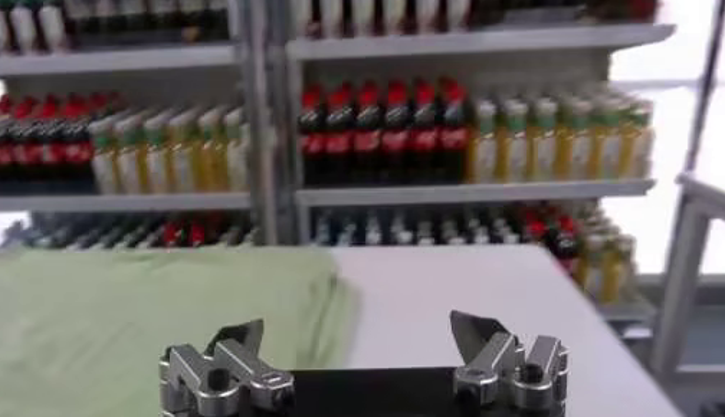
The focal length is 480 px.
Query: I'd like the distance from the camera to the spot at pixel (660, 86). Round it. Reply in plain English.
Result: Measured from the camera, the spot at pixel (660, 86) is 135 centimeters away.
Query: What's the distance from my viewpoint to the spot at pixel (32, 406)? Round it. Reply in plain English.
Result: The spot at pixel (32, 406) sits 36 centimeters from the camera.
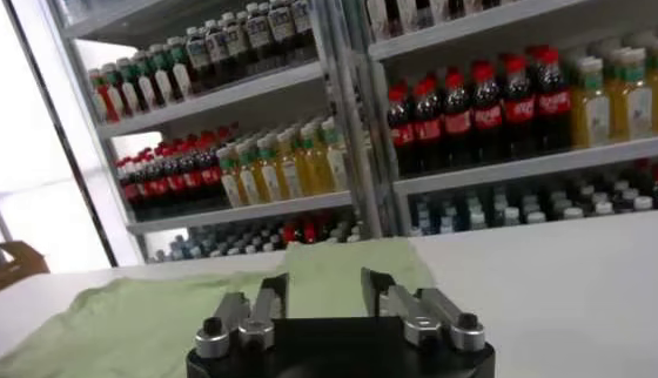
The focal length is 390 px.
Query: I'd like the distance from the camera to the spot at pixel (505, 359). Round it. Reply in plain English.
Result: Measured from the camera, the spot at pixel (505, 359) is 30 centimeters away.
Query: What's the distance from my viewpoint to the spot at pixel (530, 8)? Round it. Reply in plain English.
Result: The spot at pixel (530, 8) sits 86 centimeters from the camera.
